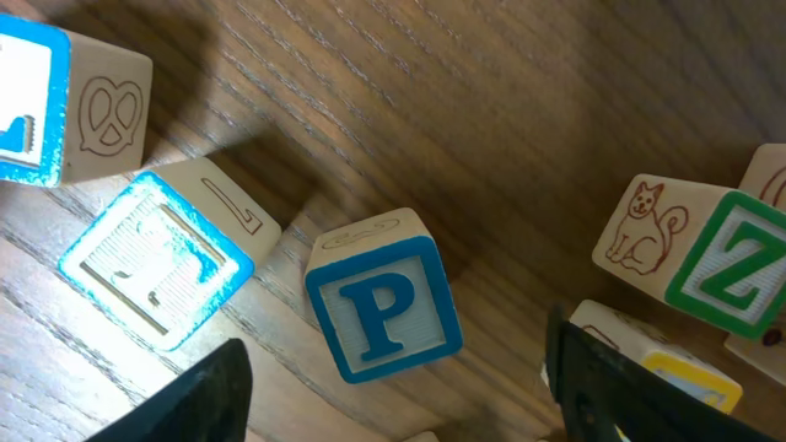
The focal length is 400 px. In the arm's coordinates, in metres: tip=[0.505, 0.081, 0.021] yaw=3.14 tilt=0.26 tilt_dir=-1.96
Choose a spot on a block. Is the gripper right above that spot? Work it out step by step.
Block: pixel (377, 287)
Spot straight below the gripper: (388, 365)
Offset right in the image ≈ -0.003 m
Offset up in the image ≈ 0.021 m
Image right, in the arm's axes = (cos(yaw), sin(yaw)) = (cos(3.14), sin(3.14)) = (-1.000, 0.002)
Image up, in the arm's axes = (-sin(yaw), cos(yaw)) = (-0.002, -1.000)
Move = offset right * image right + offset up * image up = -0.003 * (-1.000, 0.002) + 0.021 * (-0.002, -1.000) = (0.003, -0.021) m
Goal = tip + move = (0.505, 0.081) + (0.003, -0.021) = (0.508, 0.060) m
Length of the move = sqrt(0.003^2 + (-0.021)^2) = 0.021 m
Lined up (within 0.02 m)? 0.021 >= 0.02, so no
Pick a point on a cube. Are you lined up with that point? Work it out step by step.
Cube: pixel (176, 244)
Spot straight below the gripper: (388, 365)
Offset right in the image ≈ -0.044 m
Offset up in the image ≈ 0.032 m
Image right, in the arm's axes = (cos(yaw), sin(yaw)) = (cos(3.14), sin(3.14)) = (-1.000, 0.002)
Image up, in the arm's axes = (-sin(yaw), cos(yaw)) = (-0.002, -1.000)
Move = offset right * image right + offset up * image up = -0.044 * (-1.000, 0.002) + 0.032 * (-0.002, -1.000) = (0.044, -0.032) m
Goal = tip + move = (0.505, 0.081) + (0.044, -0.032) = (0.549, 0.049) m
Length of the move = sqrt(0.044^2 + (-0.032)^2) = 0.054 m
Lined up (within 0.02 m)? 0.054 >= 0.02, so no
